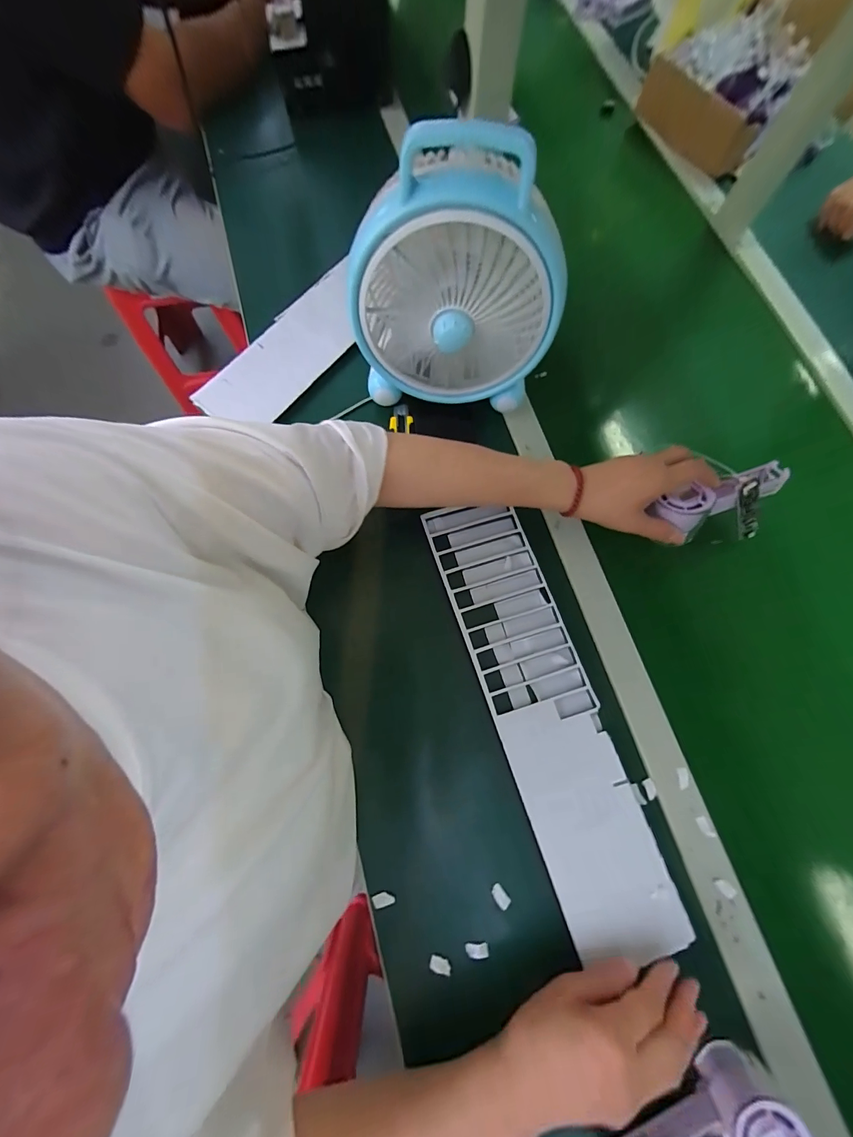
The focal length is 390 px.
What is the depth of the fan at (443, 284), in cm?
39.6
